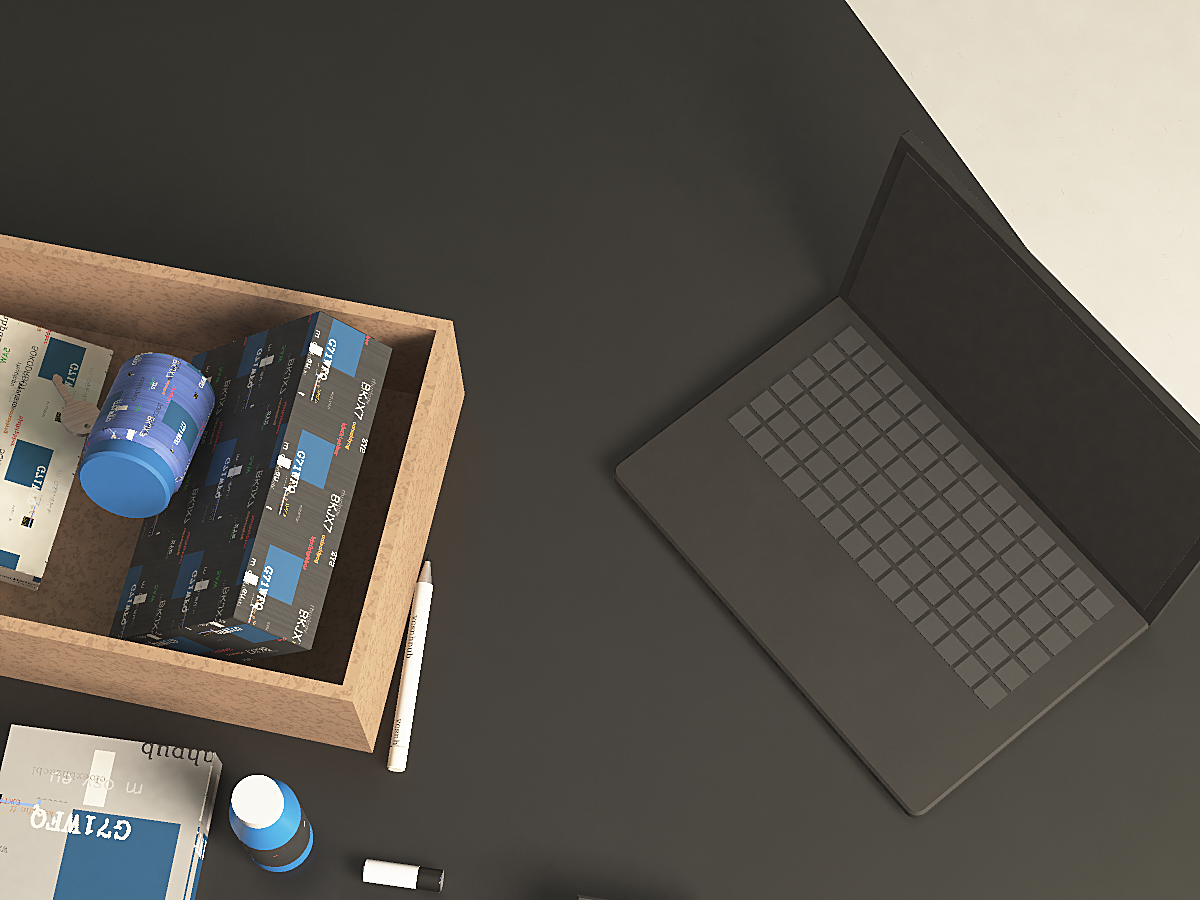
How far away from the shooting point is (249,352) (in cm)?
163.8

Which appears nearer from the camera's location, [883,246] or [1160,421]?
[1160,421]

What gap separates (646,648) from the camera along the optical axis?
5.459 ft

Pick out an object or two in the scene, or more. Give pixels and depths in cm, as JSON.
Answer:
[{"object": "marker", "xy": [411, 670], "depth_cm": 164.9}, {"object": "laptop", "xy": [933, 491], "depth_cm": 168.9}]

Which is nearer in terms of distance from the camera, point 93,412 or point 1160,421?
point 1160,421

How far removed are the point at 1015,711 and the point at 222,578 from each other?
51.7 cm

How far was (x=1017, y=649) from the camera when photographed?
1.647 meters

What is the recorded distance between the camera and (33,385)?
1684 mm

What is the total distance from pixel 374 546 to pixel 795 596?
0.284 meters

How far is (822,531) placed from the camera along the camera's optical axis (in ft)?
5.511

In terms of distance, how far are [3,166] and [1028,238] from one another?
1.247m

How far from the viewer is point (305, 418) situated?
1564mm

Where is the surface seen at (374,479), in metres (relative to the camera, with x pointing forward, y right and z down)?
(1.708, -0.153, 0.020)

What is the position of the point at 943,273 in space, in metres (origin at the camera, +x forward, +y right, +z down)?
(1.624, 0.222, -0.114)

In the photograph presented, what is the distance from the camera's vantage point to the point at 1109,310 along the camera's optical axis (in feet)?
8.696

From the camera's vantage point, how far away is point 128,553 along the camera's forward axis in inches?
66.59

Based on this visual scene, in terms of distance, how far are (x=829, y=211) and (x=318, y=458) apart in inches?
17.21
